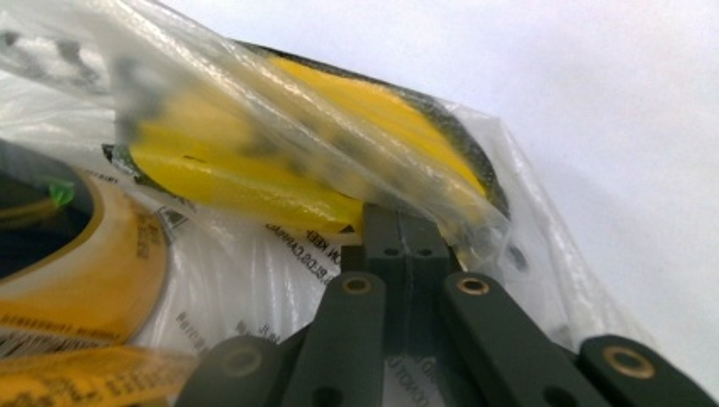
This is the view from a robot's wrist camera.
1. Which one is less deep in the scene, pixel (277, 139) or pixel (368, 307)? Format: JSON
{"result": "pixel (368, 307)"}
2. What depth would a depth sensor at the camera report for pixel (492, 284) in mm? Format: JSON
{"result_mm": 72}
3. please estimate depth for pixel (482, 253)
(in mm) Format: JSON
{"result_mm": 109}
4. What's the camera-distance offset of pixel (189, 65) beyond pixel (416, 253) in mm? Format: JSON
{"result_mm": 34}
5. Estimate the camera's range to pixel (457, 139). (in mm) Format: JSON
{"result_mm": 112}
